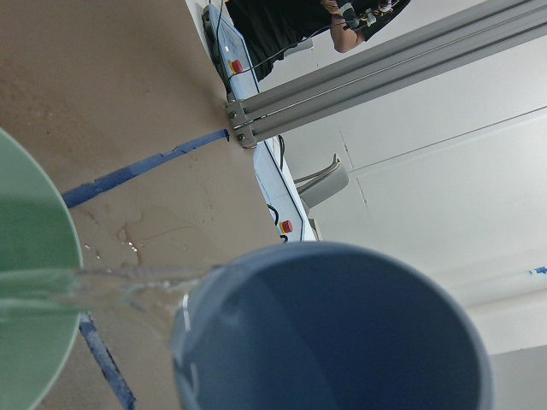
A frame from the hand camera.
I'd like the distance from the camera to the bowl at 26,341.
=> 16.1 cm
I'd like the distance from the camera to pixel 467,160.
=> 235.3 cm
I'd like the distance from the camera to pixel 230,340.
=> 17.5 cm
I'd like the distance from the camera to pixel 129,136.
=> 32.3 cm
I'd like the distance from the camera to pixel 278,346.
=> 18.2 cm
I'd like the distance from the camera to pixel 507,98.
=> 221.5 cm
